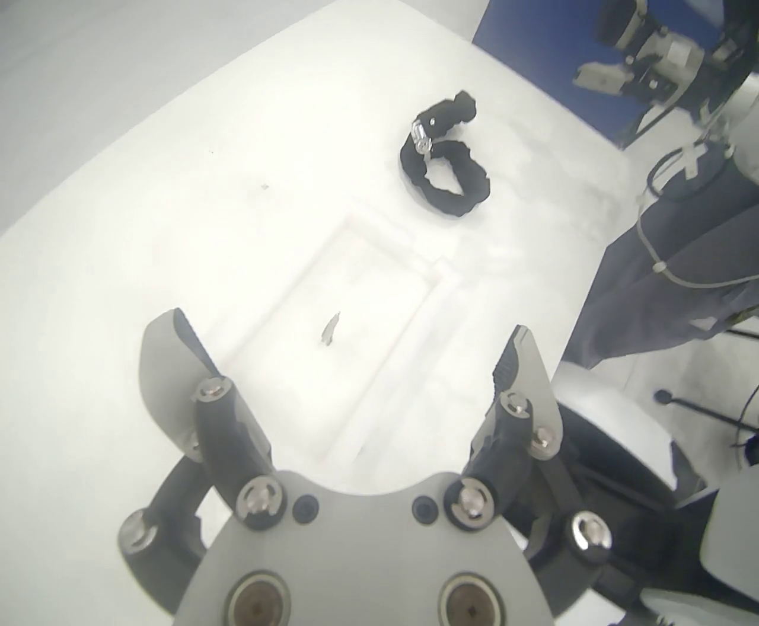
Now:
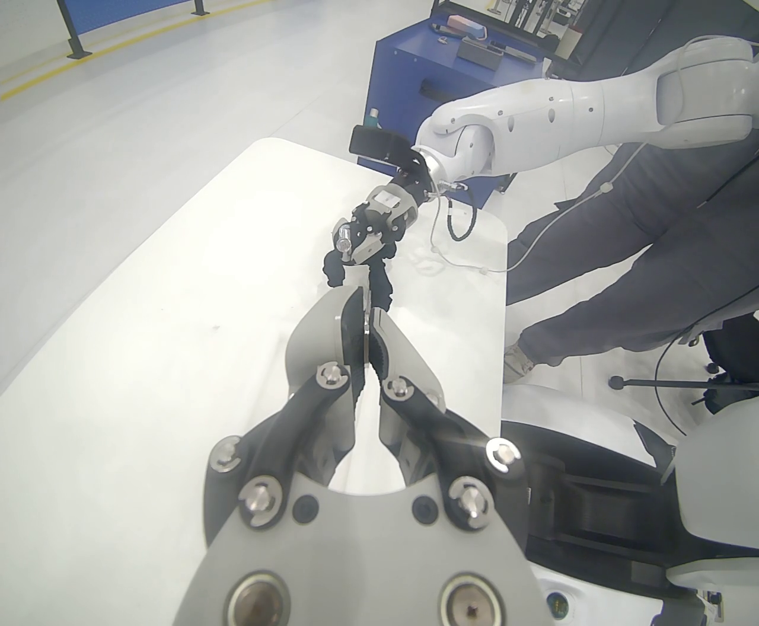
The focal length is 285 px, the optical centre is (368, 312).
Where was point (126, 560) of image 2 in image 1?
[127, 391]
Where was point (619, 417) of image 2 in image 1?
[657, 430]
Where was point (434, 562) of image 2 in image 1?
on the gripper
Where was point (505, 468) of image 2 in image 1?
on the gripper
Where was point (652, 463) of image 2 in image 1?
[673, 485]
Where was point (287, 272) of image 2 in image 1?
[359, 146]
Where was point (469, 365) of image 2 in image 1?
[539, 313]
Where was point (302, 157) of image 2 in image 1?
[409, 17]
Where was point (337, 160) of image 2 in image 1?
[449, 32]
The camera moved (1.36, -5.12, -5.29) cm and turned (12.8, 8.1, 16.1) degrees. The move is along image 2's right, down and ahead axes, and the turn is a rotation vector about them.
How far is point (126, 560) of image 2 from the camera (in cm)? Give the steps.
In image 1: (127, 391)
Lens distortion: too large to triangulate
Estimated depth ≈ 25.1 cm
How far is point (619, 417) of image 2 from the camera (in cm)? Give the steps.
In image 1: (657, 430)
Lens distortion: too large to triangulate
Estimated depth ≈ 77.4 cm
